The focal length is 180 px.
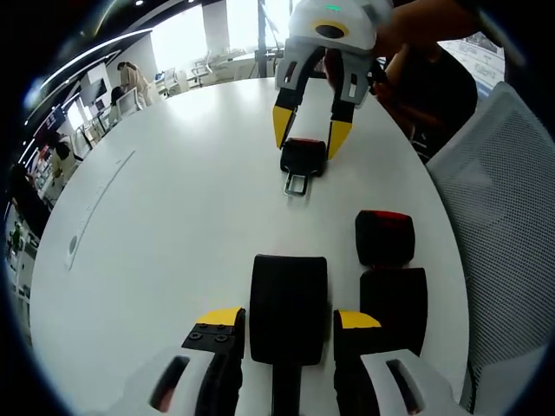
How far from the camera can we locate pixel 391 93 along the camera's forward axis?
0.507m

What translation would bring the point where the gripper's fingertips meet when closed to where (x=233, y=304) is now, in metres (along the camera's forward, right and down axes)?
(0.011, -0.043, 0.007)

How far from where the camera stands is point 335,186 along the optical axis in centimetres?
19.0

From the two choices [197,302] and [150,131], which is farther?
[150,131]

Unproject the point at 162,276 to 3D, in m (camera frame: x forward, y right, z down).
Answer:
(0.136, -0.113, 0.053)

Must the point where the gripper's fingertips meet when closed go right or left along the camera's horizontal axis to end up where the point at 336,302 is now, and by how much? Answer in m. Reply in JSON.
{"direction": "right", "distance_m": 0.036}

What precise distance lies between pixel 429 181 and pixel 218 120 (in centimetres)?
37.1

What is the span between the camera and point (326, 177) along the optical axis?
19.8 cm

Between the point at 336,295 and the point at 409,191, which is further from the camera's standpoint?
the point at 409,191

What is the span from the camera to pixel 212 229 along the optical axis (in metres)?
0.163

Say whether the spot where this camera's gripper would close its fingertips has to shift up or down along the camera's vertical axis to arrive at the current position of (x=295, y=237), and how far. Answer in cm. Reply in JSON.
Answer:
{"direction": "up", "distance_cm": 4.3}

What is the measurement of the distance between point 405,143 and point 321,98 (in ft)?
0.713

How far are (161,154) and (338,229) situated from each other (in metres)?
0.293

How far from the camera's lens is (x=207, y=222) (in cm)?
16.8

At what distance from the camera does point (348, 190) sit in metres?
0.188

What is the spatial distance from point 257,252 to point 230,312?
0.063 metres

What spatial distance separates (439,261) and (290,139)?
0.704ft

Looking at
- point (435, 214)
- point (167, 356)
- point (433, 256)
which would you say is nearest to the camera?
point (167, 356)

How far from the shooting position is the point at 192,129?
11.12 inches

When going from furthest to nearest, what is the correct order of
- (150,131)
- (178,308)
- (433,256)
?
(150,131) → (433,256) → (178,308)

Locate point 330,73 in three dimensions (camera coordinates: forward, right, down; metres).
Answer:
(0.157, 0.053, -0.169)

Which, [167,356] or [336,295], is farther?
[336,295]

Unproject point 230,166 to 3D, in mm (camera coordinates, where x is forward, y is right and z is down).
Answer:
(211, -67, -64)

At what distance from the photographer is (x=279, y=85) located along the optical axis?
0.504 ft

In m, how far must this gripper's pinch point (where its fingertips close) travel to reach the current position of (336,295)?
0.040

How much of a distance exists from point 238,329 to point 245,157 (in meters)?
0.197

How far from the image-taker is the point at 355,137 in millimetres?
249
